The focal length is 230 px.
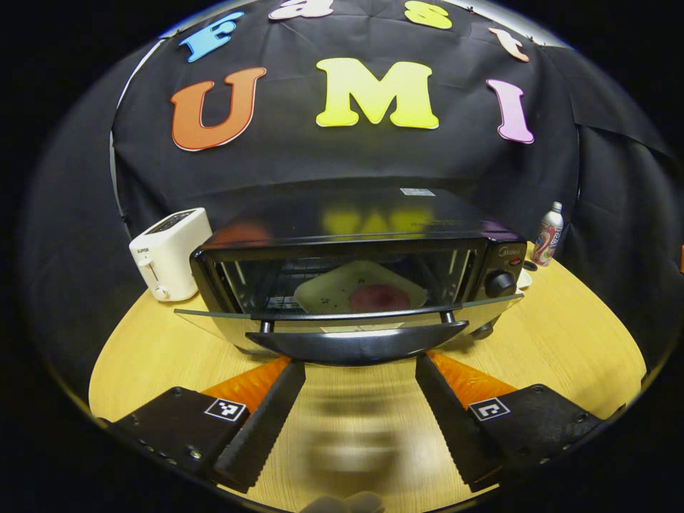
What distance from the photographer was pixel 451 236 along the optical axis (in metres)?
0.16

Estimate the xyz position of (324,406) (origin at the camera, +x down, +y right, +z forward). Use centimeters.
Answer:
(18.3, -2.4, 19.6)

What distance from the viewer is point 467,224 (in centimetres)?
18.3

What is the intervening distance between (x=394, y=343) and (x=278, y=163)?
539 mm

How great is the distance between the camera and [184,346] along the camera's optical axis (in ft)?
0.88

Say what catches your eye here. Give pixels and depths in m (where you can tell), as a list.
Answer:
- reddish food (380, 298): 0.280 m
- electric oven (351, 243): 0.164 m
- handle bar (358, 344): 0.107 m
- worktop (551, 349)

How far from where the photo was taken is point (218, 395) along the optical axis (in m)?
0.08

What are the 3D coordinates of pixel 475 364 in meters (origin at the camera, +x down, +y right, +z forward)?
(0.154, 0.164, 0.219)

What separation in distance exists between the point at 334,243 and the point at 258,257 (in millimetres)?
61

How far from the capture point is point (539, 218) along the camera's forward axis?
23.62 inches

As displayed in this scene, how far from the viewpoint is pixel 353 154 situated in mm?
511

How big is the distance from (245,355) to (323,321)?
0.733 ft

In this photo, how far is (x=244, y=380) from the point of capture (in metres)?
0.10

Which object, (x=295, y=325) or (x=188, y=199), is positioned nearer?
(x=295, y=325)

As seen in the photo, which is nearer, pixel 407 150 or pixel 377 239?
pixel 377 239

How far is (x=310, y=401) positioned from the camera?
203 mm

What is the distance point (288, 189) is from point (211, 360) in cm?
45.7

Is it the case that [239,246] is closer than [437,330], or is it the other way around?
[437,330]
